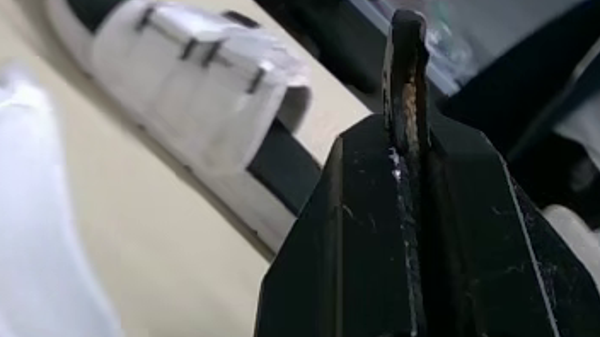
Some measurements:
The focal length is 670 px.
1. How wide does the hand have to open to take the white fuzzy-edged strap at (205,79) in mm?
104
